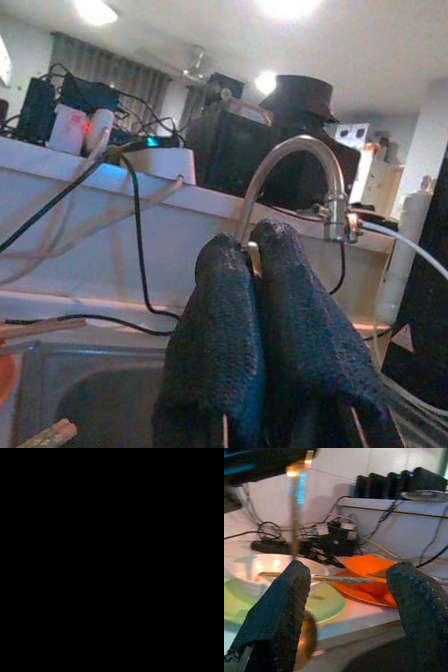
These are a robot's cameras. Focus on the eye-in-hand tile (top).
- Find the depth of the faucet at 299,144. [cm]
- It's roughly 46.1 cm from the lens.
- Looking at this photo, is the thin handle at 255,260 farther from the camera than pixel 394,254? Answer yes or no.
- no
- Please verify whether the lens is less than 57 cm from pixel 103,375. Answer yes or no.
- yes
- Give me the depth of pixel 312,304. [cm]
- Maybe 6.7 cm.
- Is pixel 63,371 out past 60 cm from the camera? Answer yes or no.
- no
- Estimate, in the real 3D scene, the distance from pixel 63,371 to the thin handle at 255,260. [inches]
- About 16.2 in.
